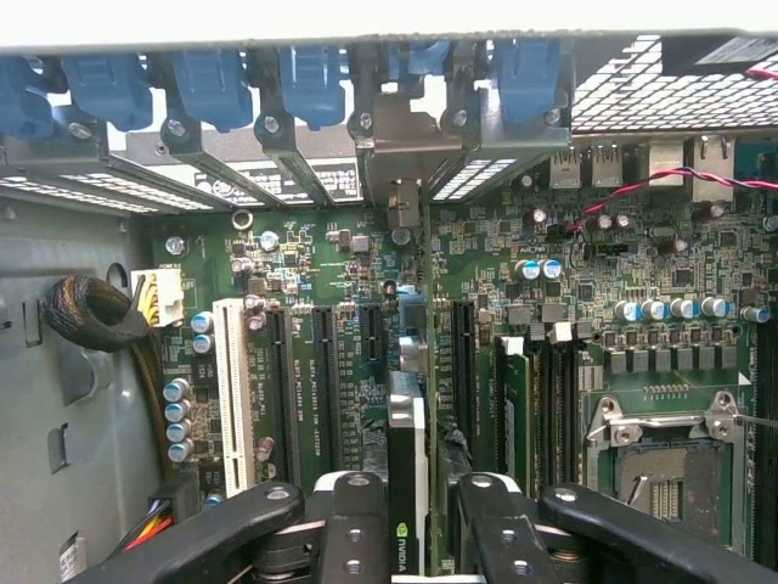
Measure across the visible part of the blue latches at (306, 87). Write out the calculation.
True size: about 1.2 cm
Edge pixels: (282, 88), (342, 86)
Size in pixels = sqrt((342 - 282)^2 + (88 - 86)^2) = 60 px
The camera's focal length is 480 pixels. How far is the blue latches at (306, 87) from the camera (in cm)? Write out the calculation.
Depth = focal length * true size / size in pixels = 480 * 1.2 / 60 = 9.6 cm
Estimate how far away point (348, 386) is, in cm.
21.9
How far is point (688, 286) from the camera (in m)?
0.219
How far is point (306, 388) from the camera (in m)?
0.218
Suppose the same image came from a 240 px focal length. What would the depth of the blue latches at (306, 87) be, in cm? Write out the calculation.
Depth = focal length * true size / size in pixels = 240 * 1.2 / 60 = 4.8 cm
